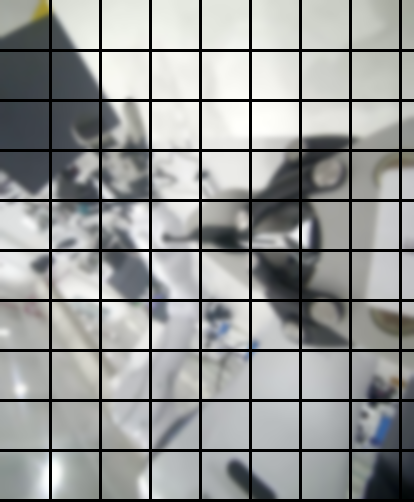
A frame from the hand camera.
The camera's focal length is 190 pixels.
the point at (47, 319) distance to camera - 465.0 centimetres
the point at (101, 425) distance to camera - 301.7 centimetres
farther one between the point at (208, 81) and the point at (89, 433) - the point at (89, 433)
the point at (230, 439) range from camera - 24.7 centimetres
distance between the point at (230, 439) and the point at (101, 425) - 432.9 centimetres
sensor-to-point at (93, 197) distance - 27.3 centimetres
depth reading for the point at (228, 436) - 25.1 centimetres
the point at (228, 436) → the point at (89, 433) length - 416.4 centimetres
